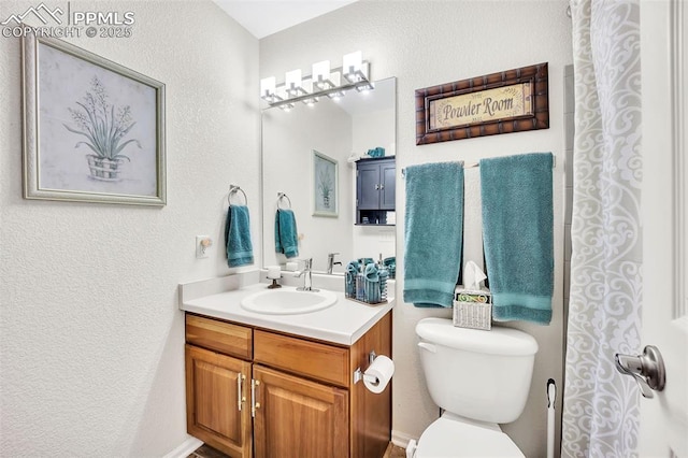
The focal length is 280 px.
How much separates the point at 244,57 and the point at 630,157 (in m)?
2.01

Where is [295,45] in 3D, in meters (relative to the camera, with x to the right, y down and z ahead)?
(-0.31, -1.18, 1.80)

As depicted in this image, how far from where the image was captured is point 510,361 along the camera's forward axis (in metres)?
1.12

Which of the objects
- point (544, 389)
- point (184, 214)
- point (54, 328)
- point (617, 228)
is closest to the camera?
point (617, 228)

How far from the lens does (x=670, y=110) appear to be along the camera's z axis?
444mm

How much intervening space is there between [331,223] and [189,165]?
84cm

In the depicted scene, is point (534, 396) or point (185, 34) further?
point (185, 34)

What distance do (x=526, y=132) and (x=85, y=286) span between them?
1.97 metres

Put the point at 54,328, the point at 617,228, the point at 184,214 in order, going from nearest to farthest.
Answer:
the point at 617,228 < the point at 54,328 < the point at 184,214

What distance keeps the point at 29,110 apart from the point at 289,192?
3.82ft

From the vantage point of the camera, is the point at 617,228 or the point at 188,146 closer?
the point at 617,228

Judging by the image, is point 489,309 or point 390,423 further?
point 390,423

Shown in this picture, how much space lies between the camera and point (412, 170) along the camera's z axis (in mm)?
1401

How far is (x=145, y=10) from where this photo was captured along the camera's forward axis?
1.29 metres

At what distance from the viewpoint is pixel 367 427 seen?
1227 millimetres

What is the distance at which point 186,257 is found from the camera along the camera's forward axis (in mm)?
1487

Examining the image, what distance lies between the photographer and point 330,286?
5.57ft

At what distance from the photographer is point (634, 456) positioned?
27.8 inches

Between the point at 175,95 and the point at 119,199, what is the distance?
0.62 meters

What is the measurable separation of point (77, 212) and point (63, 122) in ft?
1.11

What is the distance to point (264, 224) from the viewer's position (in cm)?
192

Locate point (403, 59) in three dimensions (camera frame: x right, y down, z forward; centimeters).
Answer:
(32, -91, 150)

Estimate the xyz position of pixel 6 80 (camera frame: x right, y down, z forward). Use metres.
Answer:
(-1.12, -0.49, 0.93)
